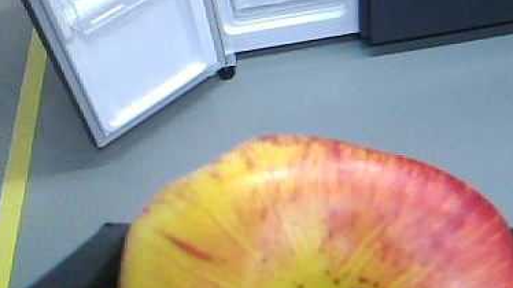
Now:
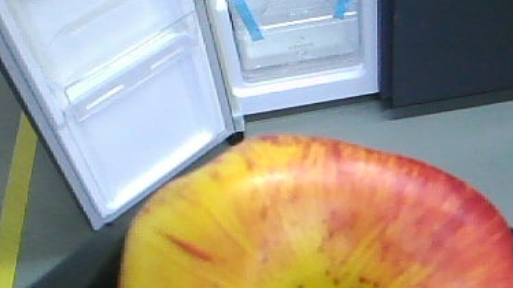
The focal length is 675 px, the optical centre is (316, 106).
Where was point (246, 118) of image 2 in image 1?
[237, 55]
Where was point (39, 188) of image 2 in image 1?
[46, 116]
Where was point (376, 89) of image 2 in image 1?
[356, 29]
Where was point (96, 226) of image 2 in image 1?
[100, 144]
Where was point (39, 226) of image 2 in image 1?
[46, 148]
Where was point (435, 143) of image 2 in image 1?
[410, 76]
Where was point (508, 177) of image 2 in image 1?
[474, 103]
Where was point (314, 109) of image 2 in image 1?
[300, 48]
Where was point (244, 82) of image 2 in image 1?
[235, 21]
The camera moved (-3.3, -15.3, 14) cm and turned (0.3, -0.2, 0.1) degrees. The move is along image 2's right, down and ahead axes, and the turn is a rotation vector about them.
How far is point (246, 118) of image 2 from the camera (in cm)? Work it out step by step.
In image 1: (237, 55)
Lens distortion: small
With the camera's turn undone = (237, 55) rotated by (-0.3, 0.2, -0.1) degrees = (239, 59)
Disparity in y = 59 - 118 = -59 px
Pixels from centre = 59 - 106 = -47 px
Depth = (focal length * move down - pixels from centre * move ahead) / disparity = (675 * (-15.3) - (-47) * 14) / (-59) = (-10327.5 - (-658)) / (-59) = -9669.5 / (-59) = 163.9 cm
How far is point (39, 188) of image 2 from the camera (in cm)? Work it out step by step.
In image 1: (46, 116)
Lens distortion: small
With the camera's turn undone = (46, 116) rotated by (-0.3, 0.2, -0.1) degrees = (49, 120)
Disparity in y = 120 - 188 = -68 px
Pixels from centre = 120 - 106 = 14 px
Depth = (focal length * move down - pixels from centre * move ahead) / disparity = (675 * (-15.3) - 14 * 14) / (-68) = (-10327.5 - 196) / (-68) = -10523.5 / (-68) = 154.8 cm
